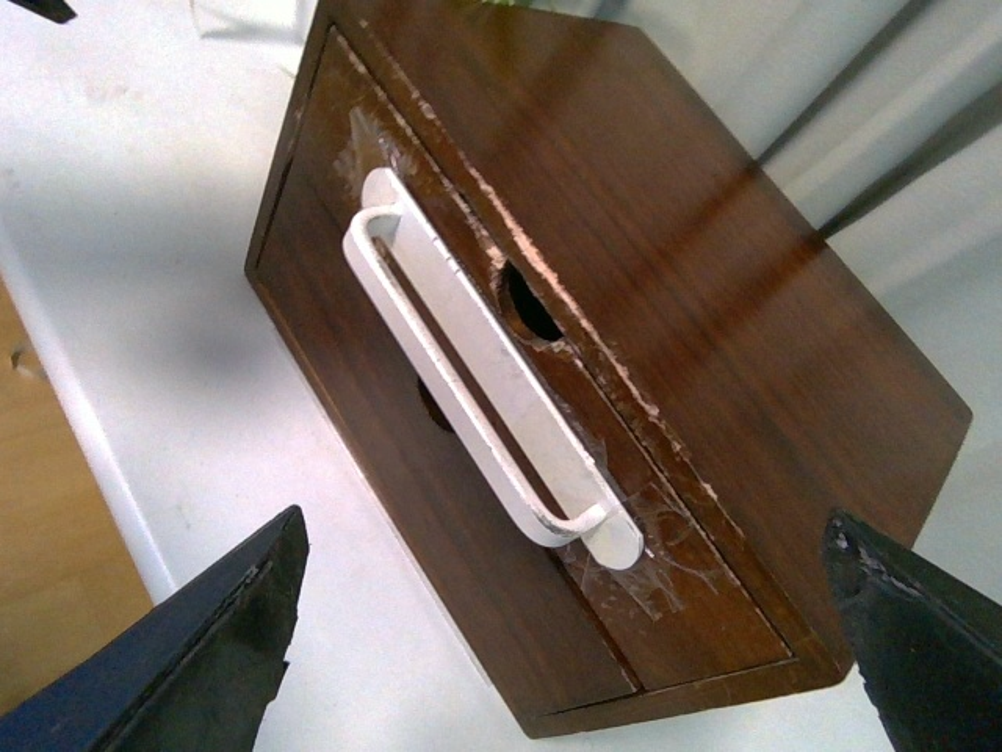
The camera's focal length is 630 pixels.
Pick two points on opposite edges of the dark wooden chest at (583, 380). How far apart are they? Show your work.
Real span ≈ 35.1 cm
Edge pixels: (304, 58), (841, 677)
Apparent span = √((841 − 304)² + (677 − 58)²) = 819 px
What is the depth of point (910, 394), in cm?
36.2
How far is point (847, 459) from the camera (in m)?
0.282
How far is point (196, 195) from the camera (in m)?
0.460
